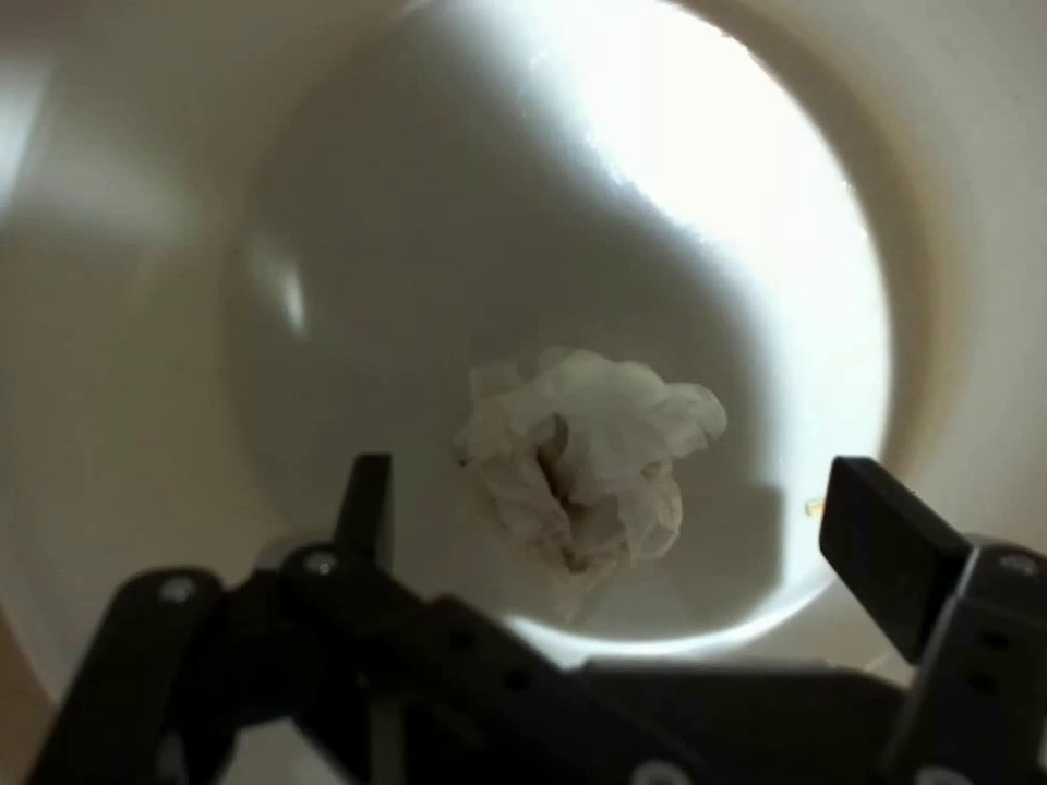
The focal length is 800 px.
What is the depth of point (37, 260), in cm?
12.2
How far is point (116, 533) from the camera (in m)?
0.144
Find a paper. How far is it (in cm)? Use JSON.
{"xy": [587, 447], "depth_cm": 16.6}
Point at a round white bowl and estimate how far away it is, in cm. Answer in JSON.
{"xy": [92, 328], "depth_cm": 14.3}
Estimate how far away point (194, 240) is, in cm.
18.3
